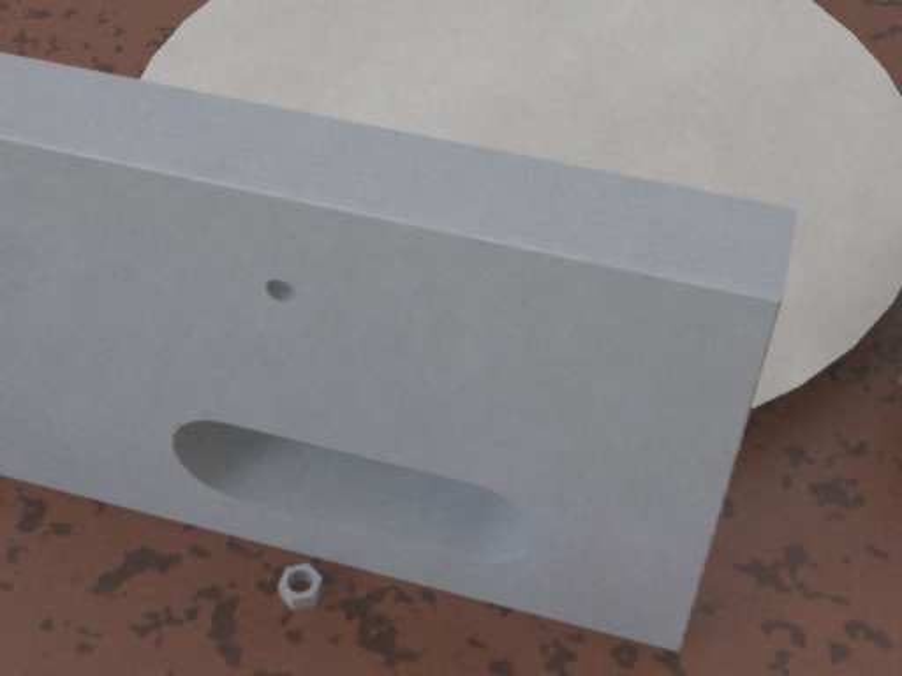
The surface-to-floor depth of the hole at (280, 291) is 0.3 centimetres.
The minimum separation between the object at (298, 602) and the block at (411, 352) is 0.5 centimetres.
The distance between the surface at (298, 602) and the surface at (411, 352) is 9.3 centimetres.
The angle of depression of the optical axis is 49°.
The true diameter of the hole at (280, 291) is 0.6 centimetres.
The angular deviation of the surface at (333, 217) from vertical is 1°.
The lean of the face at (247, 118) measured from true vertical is 90°.
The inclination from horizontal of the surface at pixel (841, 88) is 13°.
